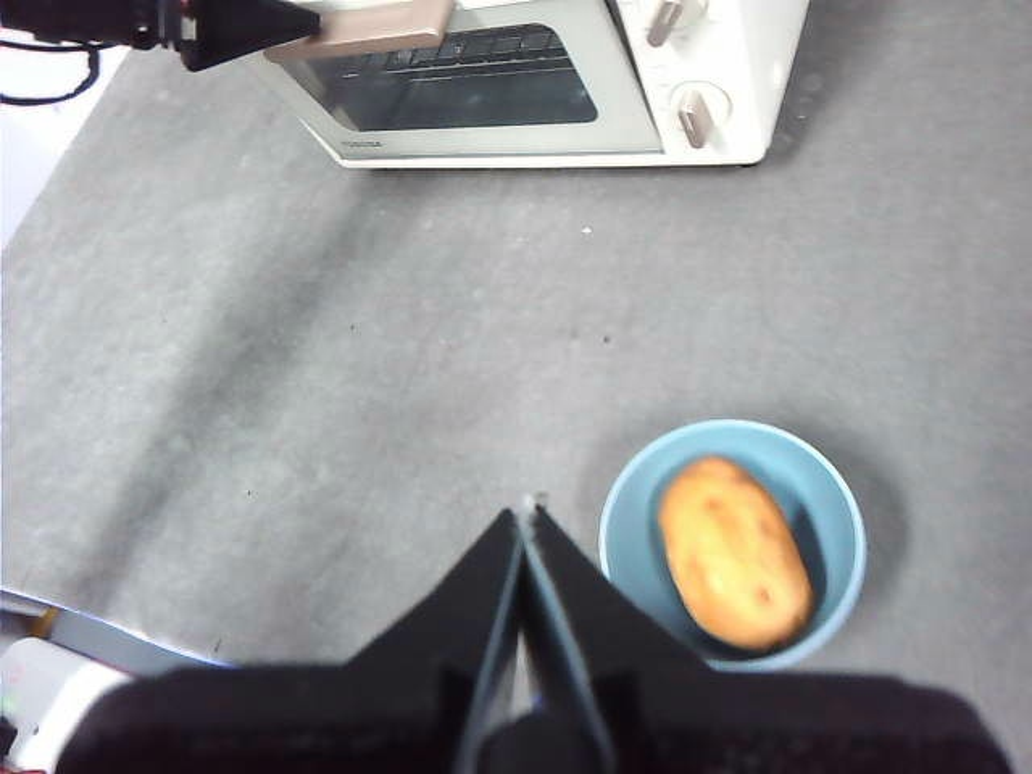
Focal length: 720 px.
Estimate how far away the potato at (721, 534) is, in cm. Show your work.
Actual size ≈ 9.3 cm
Edge pixels: (687, 466), (776, 645)
Apparent size = √((776 − 687)² + (645 − 466)²) = 200 px
Distance from the camera = focal length × actual size / apparent size = 720 × 9.3 / 200 = 33.5 cm
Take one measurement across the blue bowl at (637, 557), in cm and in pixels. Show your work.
Actual size ≈ 12.3 cm
Edge pixels: (635, 455), (844, 622)
Apparent size = √((844 − 635)² + (622 − 455)²) = 268 px
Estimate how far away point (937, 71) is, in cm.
48.1
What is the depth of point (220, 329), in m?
0.641
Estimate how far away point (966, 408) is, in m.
0.382
